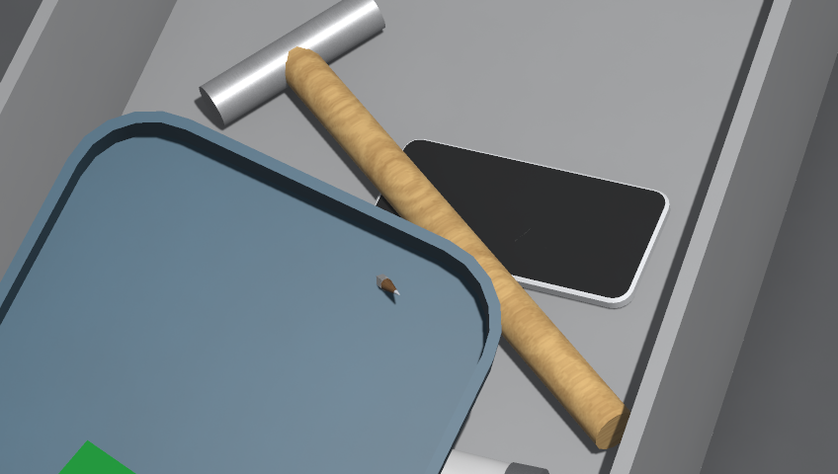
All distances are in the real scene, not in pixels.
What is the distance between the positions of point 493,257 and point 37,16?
281 mm

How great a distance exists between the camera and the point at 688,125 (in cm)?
163.9

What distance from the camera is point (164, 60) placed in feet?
5.69

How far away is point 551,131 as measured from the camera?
165.4cm

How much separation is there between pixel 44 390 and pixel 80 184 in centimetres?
10.8

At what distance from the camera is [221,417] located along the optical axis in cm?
147.2

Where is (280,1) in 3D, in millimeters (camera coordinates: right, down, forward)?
(-82, -138, 1747)

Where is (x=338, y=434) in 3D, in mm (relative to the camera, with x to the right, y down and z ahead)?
(-40, 98, 1472)

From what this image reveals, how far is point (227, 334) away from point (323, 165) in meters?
0.21

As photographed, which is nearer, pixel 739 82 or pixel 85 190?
pixel 85 190

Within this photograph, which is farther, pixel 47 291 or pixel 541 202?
pixel 541 202

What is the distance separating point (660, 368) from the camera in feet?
4.62

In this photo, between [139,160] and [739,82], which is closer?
[139,160]

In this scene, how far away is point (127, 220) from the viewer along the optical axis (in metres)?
1.50

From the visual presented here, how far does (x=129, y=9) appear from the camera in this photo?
1.70 meters

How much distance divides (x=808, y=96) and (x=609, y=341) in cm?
17.5

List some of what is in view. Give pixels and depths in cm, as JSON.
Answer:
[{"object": "phone", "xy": [548, 220], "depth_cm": 160.8}]

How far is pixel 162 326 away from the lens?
4.868 feet
